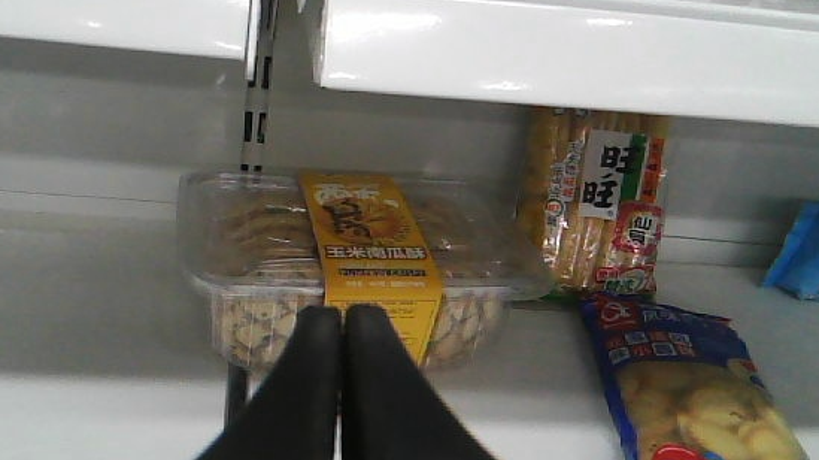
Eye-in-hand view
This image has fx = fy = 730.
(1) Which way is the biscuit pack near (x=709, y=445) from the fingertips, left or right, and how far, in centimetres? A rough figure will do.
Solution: 21 centimetres to the right
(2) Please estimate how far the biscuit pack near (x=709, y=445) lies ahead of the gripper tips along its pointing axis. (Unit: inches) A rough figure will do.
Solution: 9 inches
